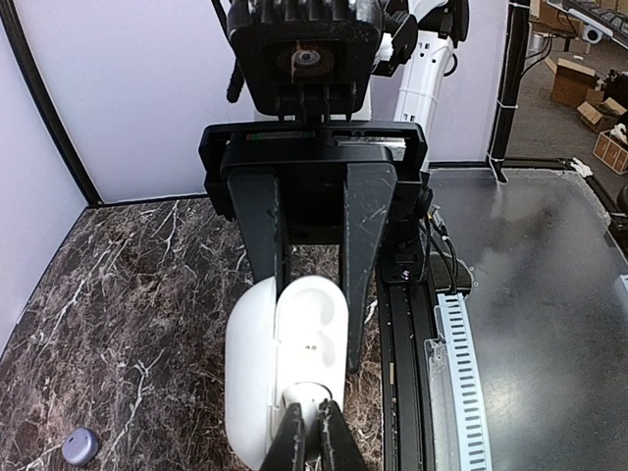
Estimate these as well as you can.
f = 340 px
Q: what is distance of point [533, 89] to the camera
(Unit: centimeters) Tell me briefly.
A: Point [533, 89] has a depth from the camera of 264.7 cm.
Q: From where the camera is, is point [120, 197] the more distant one compared to point [330, 40]?
A: Yes
Q: Camera-to-point [26, 130] range (centimeters)? Tell me briefly.
A: The range from the camera to point [26, 130] is 56.8 cm.
Q: Estimate depth: point [327, 300]. (Unit: centimeters) Tell me briefly.
A: Looking through the camera, point [327, 300] is about 10.8 cm away.
